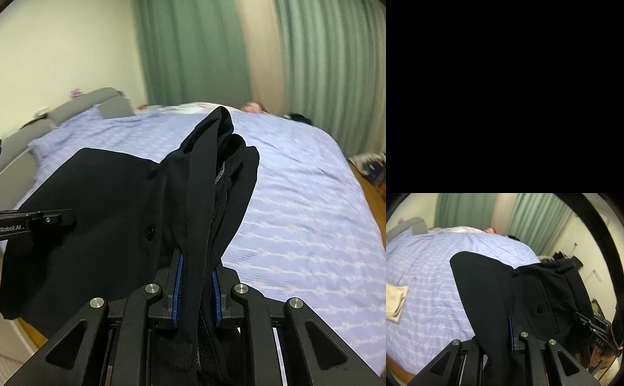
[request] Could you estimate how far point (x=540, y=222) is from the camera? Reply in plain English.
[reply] Depth: 1.62 m.
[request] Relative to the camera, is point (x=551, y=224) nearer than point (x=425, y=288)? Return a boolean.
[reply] False
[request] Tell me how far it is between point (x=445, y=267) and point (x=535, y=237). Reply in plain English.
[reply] Looks like 2.31 m.
